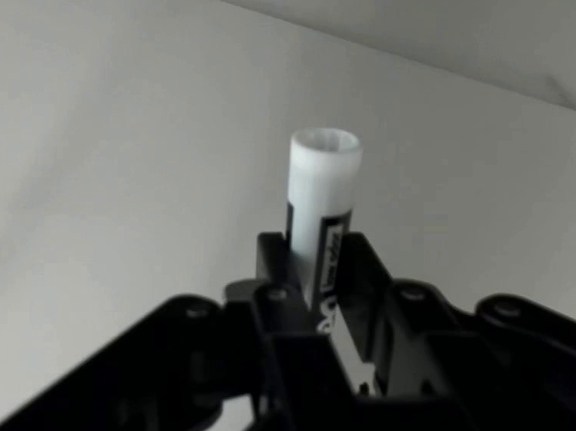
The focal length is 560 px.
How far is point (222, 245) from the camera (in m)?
0.263
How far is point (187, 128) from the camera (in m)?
0.312
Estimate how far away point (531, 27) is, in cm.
35.1
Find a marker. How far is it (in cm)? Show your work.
Location: (327, 149)
Edge pixels: (287, 227), (346, 232)
Size in the image = sqrt((346 - 287)**2 + (232 - 227)**2) = 59 px
Real size ~ 1.6 cm
Depth = focal length * real size / size in the image = 560 * 1.6 / 59 = 15.2 cm
